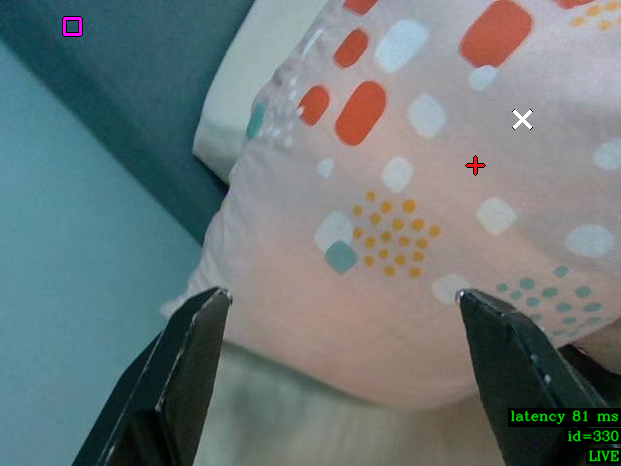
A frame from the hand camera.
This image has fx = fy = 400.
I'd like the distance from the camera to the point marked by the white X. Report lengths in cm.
19.1
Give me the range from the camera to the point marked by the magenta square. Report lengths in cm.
32.7
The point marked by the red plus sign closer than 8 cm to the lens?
no
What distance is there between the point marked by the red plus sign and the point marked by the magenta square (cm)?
34.0
